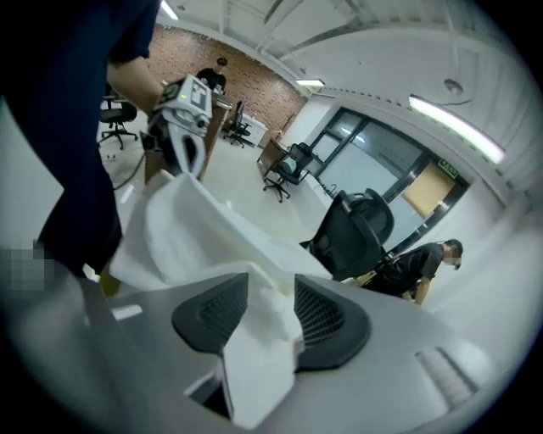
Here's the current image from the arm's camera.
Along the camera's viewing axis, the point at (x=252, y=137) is 3.79m out.
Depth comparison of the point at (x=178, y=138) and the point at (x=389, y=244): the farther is the point at (x=389, y=244).
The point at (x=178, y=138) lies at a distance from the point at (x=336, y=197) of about 0.81m.
